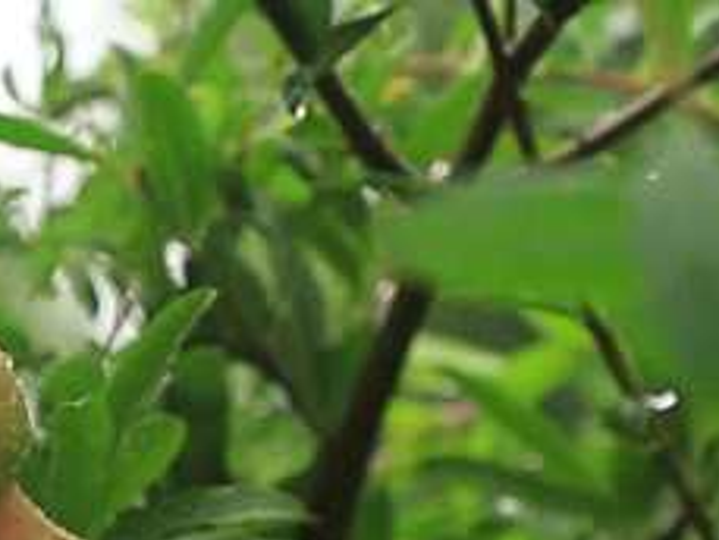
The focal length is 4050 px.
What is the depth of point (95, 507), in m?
0.883
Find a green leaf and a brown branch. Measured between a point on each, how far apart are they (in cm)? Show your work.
Green leaf: at (698, 280), depth ≈ 58.5 cm
Brown branch: at (698, 522), depth ≈ 101.6 cm
Offset in the image plane ≈ 7.2 cm
Depth offset = 101.6 - 58.5 = 43.1 cm
Straight-line distance = √(offset in the image plane² + depth offset²) = √(7.2² + 43.1²) = 43.7 cm
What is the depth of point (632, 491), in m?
1.132
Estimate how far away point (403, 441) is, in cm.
126.9
